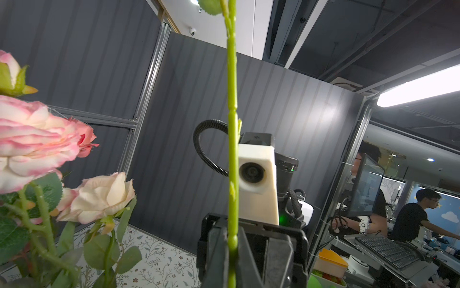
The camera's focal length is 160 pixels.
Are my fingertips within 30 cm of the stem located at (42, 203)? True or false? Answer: true
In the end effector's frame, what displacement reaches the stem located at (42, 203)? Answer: 16.8 cm to the left; 2.1 cm down; 4.4 cm forward
